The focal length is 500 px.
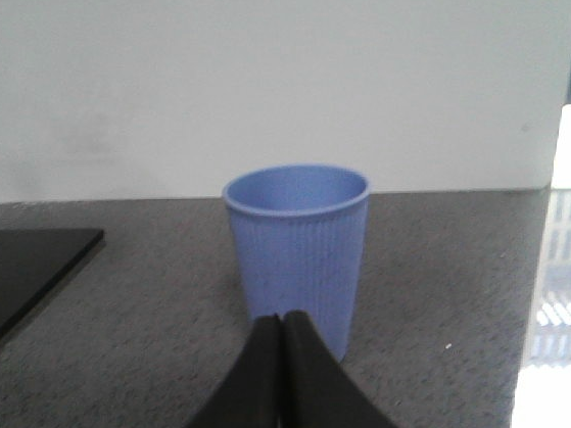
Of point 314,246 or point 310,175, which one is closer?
point 314,246

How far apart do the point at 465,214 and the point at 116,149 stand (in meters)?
0.385

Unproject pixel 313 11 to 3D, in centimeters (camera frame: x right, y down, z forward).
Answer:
(2.7, -20.1, 50.1)

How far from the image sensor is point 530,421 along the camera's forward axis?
25.3cm

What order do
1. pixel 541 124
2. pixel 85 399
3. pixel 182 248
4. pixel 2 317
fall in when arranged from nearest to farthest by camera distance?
1. pixel 85 399
2. pixel 2 317
3. pixel 182 248
4. pixel 541 124

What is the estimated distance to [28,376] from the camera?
0.305m

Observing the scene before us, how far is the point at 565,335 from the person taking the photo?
315 mm

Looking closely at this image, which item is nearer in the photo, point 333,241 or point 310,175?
point 333,241

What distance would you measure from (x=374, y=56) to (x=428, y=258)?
8.59 inches

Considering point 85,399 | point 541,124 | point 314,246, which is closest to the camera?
point 314,246

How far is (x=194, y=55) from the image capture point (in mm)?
531

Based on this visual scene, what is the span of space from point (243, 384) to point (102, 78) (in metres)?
0.532

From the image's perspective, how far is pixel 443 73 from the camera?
0.505 m

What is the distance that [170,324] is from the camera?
13.75 inches

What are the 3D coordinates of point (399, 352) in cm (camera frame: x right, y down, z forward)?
(7.0, 8.5, 30.6)

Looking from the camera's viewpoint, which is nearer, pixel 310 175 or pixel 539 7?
pixel 310 175

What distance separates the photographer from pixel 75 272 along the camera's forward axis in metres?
0.432

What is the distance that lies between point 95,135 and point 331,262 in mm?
412

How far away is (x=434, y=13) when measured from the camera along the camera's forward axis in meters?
0.486

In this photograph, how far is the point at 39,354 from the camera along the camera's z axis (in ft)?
1.065

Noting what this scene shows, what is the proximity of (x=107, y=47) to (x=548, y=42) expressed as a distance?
442 mm

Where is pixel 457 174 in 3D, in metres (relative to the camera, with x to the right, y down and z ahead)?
(0.186, -0.043, 0.546)

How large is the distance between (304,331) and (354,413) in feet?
0.095
